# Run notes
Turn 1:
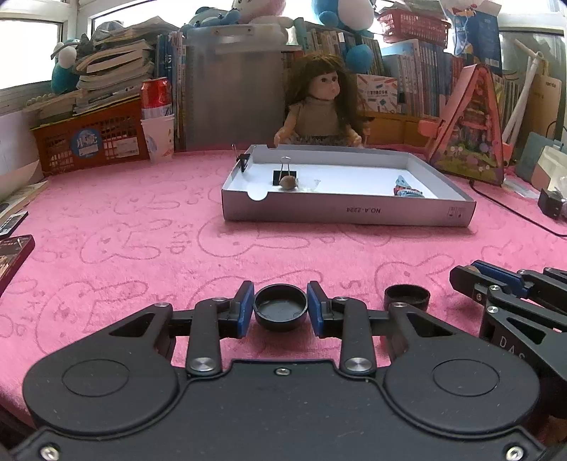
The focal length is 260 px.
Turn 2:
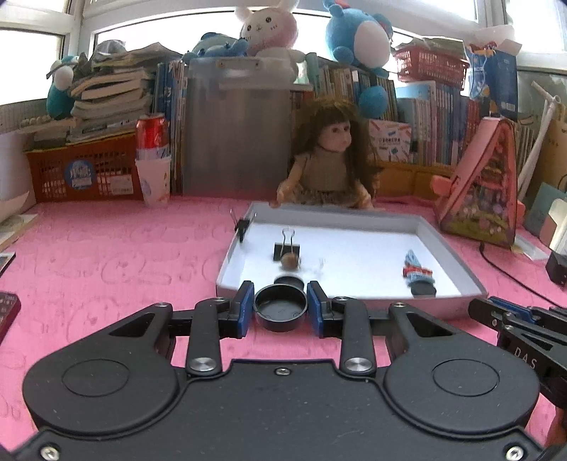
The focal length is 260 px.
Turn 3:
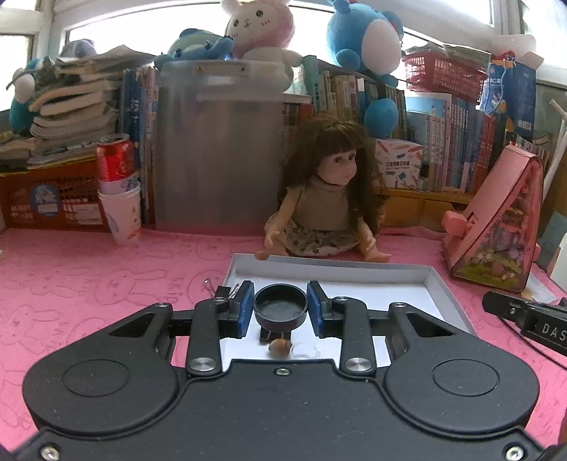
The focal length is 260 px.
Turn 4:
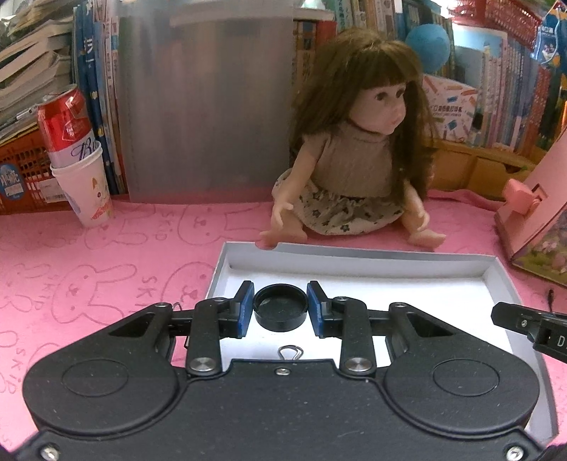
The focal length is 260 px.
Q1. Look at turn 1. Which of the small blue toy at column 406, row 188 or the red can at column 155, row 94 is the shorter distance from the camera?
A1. The small blue toy

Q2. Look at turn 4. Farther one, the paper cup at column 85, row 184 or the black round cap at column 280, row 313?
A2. The paper cup

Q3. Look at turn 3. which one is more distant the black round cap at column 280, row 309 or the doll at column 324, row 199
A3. The doll

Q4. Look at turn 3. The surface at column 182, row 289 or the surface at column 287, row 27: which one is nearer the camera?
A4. The surface at column 182, row 289

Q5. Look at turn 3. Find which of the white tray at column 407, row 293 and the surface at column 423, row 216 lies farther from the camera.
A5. The surface at column 423, row 216

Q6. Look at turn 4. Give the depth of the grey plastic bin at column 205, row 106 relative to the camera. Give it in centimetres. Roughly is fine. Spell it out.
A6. Thirty centimetres

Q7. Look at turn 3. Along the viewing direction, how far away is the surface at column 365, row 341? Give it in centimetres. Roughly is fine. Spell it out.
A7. Seven centimetres

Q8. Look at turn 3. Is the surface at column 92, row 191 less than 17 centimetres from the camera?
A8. Nope

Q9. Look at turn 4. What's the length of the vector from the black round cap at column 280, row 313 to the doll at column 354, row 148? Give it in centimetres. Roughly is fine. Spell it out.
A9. Nineteen centimetres

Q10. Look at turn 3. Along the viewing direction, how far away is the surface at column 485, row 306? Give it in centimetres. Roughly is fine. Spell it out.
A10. Thirty-two centimetres

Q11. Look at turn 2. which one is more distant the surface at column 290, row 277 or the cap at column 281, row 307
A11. The surface at column 290, row 277

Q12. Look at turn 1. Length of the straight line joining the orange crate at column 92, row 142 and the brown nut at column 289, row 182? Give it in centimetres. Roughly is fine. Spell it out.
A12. Fifty-three centimetres

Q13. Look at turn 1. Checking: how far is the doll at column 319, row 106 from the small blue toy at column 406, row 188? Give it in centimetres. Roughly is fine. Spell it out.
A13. Twenty-seven centimetres

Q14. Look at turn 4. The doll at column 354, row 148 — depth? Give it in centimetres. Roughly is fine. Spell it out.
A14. Twenty-seven centimetres

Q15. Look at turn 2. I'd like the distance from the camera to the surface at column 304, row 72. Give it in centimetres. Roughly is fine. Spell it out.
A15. Fifty-seven centimetres

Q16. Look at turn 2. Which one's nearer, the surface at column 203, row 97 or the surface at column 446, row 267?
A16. The surface at column 446, row 267

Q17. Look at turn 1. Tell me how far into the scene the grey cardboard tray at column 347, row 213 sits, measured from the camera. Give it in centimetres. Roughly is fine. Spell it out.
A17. Twenty-seven centimetres

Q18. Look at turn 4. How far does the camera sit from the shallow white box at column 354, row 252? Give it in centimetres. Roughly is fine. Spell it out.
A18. Twenty-four centimetres

